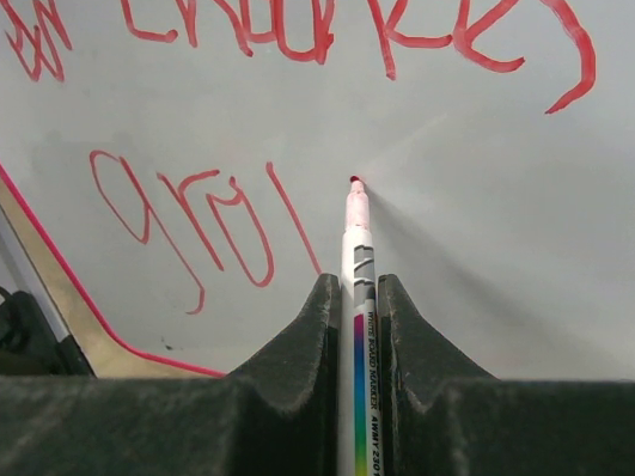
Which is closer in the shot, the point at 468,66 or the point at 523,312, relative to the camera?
the point at 468,66

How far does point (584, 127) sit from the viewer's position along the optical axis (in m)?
0.141

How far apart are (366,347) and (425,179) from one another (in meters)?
0.079

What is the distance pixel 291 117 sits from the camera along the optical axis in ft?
0.598

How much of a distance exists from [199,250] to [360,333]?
0.154 meters

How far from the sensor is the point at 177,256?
0.269 m

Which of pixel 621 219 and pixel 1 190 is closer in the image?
pixel 621 219

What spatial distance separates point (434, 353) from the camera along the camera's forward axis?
9.0 cm

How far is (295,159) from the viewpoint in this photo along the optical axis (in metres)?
0.194

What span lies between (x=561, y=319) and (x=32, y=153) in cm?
25.1

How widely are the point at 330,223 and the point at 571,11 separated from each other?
0.114m

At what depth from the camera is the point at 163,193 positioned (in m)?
0.240

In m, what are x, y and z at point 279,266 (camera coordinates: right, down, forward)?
(-0.017, 0.013, 0.240)

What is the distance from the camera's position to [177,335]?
0.328m

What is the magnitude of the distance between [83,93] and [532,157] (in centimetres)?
17.6

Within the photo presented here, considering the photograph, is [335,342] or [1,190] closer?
[335,342]

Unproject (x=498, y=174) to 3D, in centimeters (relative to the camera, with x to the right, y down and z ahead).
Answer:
(5.8, -2.1, 16.2)

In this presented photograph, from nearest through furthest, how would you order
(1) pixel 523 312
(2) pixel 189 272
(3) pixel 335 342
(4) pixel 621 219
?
(3) pixel 335 342, (4) pixel 621 219, (1) pixel 523 312, (2) pixel 189 272

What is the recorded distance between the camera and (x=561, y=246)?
0.556ft

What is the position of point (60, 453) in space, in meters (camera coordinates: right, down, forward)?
(-0.017, 0.014, 0.036)

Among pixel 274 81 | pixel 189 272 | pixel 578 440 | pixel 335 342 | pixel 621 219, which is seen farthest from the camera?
pixel 189 272

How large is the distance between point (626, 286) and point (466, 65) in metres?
0.095

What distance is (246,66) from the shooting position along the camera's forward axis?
6.93 inches
